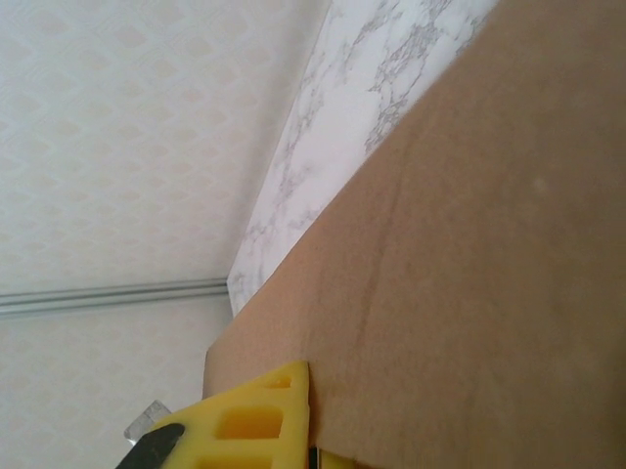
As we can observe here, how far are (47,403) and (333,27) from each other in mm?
742

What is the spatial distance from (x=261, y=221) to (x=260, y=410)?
565 mm

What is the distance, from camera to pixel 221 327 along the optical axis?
33.66 inches

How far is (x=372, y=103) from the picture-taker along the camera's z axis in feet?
1.14

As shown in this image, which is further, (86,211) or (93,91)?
(86,211)

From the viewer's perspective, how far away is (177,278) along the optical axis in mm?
843

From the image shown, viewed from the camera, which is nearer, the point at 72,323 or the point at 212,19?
the point at 212,19

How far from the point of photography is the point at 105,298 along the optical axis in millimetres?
782

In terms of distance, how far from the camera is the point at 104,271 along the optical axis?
2.409 ft

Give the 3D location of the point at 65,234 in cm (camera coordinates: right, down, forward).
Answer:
(-39.9, -0.6, 61.4)

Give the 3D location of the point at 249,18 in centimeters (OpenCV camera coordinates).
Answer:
(-7.0, -24.3, 42.3)

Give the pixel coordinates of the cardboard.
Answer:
(469, 254)

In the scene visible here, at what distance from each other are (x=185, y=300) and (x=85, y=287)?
199 mm

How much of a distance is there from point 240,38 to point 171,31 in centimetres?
7.5

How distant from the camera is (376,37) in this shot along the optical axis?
0.34 metres

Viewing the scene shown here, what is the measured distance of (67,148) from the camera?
1.588 feet

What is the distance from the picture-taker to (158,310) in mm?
828

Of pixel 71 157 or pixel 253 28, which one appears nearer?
pixel 253 28
